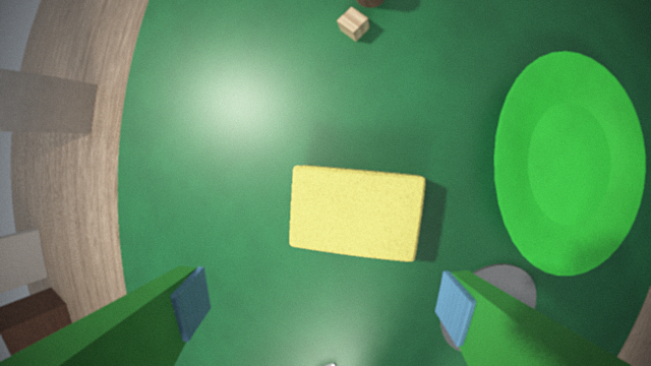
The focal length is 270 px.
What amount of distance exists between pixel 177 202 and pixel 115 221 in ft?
4.451

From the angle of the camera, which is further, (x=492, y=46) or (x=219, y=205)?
(x=219, y=205)

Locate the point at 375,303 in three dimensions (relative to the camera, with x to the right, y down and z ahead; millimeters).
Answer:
(46, 111, 229)

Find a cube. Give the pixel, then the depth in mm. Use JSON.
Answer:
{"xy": [353, 23], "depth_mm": 194}

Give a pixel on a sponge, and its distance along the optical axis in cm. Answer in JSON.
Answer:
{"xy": [356, 211], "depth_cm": 19.4}

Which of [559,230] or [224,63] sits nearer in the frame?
[559,230]

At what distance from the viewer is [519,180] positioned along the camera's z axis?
184 millimetres

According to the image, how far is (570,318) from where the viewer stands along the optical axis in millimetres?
182

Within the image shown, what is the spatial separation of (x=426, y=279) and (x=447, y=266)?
0.021m

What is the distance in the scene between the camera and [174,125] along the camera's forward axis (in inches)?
10.31

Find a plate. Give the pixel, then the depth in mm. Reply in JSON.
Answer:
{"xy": [569, 163], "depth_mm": 174}

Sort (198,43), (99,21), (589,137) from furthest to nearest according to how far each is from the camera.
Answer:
(99,21) → (198,43) → (589,137)

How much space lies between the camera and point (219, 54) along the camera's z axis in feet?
0.797

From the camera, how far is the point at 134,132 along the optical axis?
0.914 ft

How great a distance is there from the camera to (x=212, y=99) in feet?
0.815

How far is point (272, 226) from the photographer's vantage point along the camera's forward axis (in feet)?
0.802

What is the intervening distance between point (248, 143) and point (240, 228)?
3.22 inches

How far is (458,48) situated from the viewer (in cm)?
19.4

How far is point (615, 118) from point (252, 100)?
1.186 ft

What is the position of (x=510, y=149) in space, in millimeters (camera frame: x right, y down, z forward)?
(145, -26, 178)
